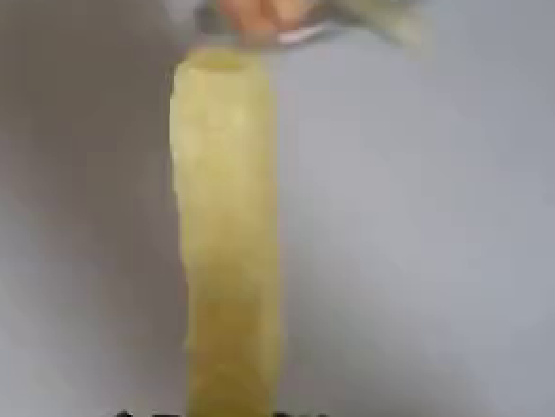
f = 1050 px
> need distance pixel (86, 107) to pixel (372, 385)
I need it in inches.
3.5in
> How far is pixel (14, 165) from me, looking through this camera? I need it in inches.
9.3in
> Can you tell how far pixel (542, 385) is from the camera? I need it in inches.
8.2in
> Distance of pixel (91, 38) relative to pixel (463, 207)? I need it in inches.
3.5in
> Between pixel (14, 165) and pixel (542, 385), what's the distance? I need it in inches.
5.1in
